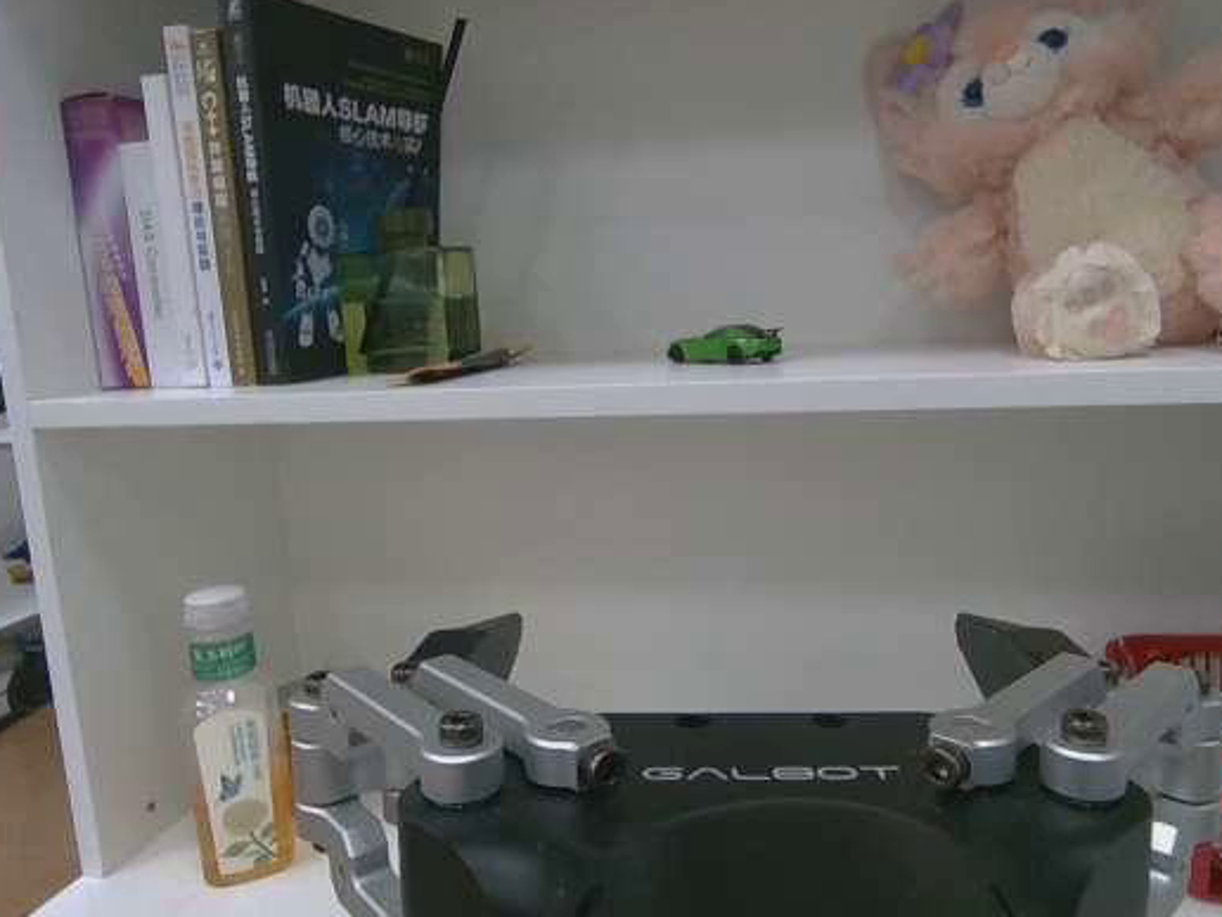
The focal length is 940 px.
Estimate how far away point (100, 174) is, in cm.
64.6
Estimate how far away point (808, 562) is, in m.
0.768
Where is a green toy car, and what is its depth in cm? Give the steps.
Pixel: (723, 344)
Endpoints: (668, 346), (782, 342)
Span in the image = sqrt((782 - 668)^2 + (346 - 342)^2) = 114 px
True span ≈ 7.9 cm
Depth = focal length * true span / span in the image = 940 * 7.9 / 114 = 65.1 cm
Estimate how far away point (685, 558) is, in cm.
79.1
